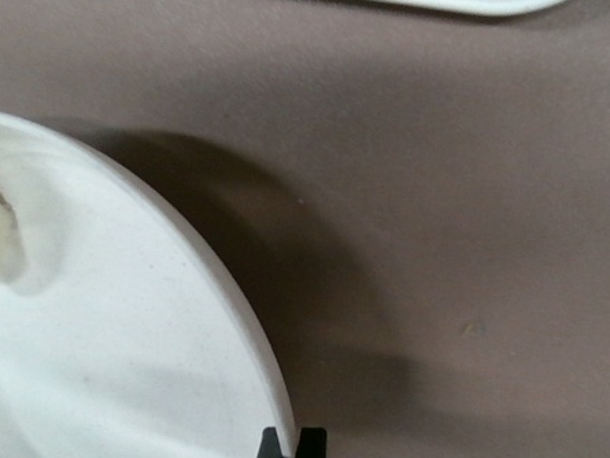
Note to self: check how much farther the point at column 122, row 39 is from the camera than the point at column 214, row 270.
4.1 cm
Note to self: check how much farther the plate @ column 93, row 372 is from the camera than the point at column 440, row 320.
3.4 cm
Note to self: check how much farther the point at column 295, row 322 is from the camera than the point at column 439, row 213.
2.6 cm
Note to self: check how much farther the point at column 23, row 51 is from the camera than the point at column 602, row 226.
6.0 cm
What is the true 3D distance from the point at column 295, row 322 to the point at column 602, row 226?
9.6 cm
